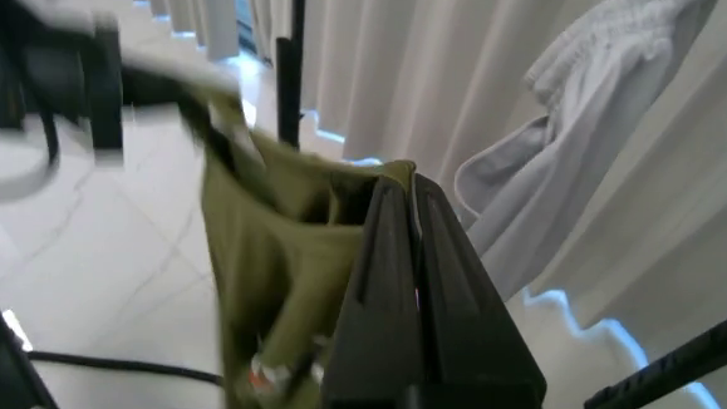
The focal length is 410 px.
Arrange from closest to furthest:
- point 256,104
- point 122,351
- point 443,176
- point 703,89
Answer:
point 703,89 < point 122,351 < point 443,176 < point 256,104

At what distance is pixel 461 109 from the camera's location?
122.1cm

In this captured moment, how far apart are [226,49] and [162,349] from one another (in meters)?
1.443

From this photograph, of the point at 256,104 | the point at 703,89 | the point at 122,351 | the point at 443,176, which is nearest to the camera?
the point at 703,89

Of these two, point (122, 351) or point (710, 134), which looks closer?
point (710, 134)

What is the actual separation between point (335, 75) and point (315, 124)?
0.275 metres

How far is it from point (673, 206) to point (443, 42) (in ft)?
2.341

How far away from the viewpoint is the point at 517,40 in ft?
3.255

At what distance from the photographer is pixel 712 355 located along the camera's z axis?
0.426m

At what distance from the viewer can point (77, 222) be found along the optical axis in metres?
1.218

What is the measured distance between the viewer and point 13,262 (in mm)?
1105

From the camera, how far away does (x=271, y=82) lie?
187.4 centimetres

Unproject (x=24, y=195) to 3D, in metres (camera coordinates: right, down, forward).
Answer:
(-1.048, -0.029, 1.249)

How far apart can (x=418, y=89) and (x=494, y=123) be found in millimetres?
273

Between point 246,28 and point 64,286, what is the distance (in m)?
1.370

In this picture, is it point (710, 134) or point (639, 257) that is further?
point (639, 257)

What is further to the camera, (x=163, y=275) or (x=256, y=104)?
(x=256, y=104)

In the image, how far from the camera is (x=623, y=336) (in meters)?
1.199

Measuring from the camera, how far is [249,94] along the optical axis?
180.4cm

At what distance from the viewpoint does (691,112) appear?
795 millimetres

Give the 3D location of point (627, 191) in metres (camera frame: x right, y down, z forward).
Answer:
(0.638, -0.032, 0.956)

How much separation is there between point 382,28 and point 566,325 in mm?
1084

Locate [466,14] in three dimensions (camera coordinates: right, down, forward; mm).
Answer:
(274, -507, 1055)
